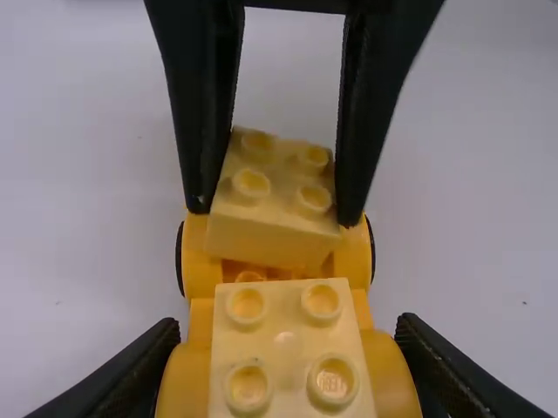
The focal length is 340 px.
Prompt: Between the studded yellow block @ (x=283, y=348) and the surface at (x=109, y=183), which is further from where the shot was taken?
Response: the surface at (x=109, y=183)

Prompt: what's the real distance the surface at (x=89, y=383) to the studded yellow block @ (x=283, y=348)
Use cm.
Response: ~3.5 cm

Prompt: What depth does the camera see the surface at (x=261, y=178) at (cm)?
Response: ~8.9 cm

Prompt: Is the surface at (x=89, y=383) more remote from the camera than the surface at (x=131, y=151)? (yes/no)
Response: no

Prompt: How far is the surface at (x=469, y=349) from me, looking through this camera (cm)?
Response: ~11.0 cm

Prompt: Tell me if the surface at (x=381, y=230) is beyond 9 cm from the camera. (yes/no)
Response: yes

